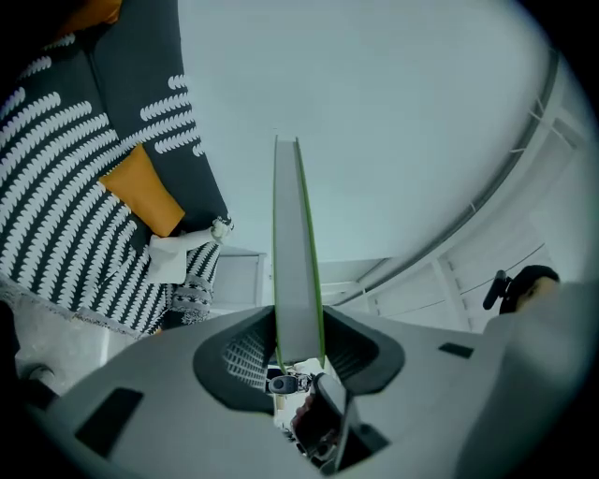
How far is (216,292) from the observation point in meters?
0.915

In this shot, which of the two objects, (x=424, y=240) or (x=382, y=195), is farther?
(x=424, y=240)

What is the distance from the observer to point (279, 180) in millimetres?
138

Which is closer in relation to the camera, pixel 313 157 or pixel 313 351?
pixel 313 351

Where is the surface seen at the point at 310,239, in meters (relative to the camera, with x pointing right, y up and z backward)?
(0.009, 0.000, -0.121)

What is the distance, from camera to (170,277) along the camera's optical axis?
44.4 cm

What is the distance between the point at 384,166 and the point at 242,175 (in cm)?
66.9

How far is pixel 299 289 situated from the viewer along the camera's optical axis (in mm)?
109

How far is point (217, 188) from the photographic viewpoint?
1.809 feet

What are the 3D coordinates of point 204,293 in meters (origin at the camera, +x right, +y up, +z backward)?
(-0.436, -0.250, -0.556)

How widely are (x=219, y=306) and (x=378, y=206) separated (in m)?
1.257

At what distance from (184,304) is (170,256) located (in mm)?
214

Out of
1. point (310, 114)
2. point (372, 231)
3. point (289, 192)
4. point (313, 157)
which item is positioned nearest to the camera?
point (289, 192)

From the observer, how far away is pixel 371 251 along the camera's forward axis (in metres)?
1.215

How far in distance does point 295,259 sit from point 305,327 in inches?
2.19

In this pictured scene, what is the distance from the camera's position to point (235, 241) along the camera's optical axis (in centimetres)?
95.9

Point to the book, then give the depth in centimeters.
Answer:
[295, 234], 12.2 centimeters

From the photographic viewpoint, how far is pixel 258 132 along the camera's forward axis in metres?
0.442
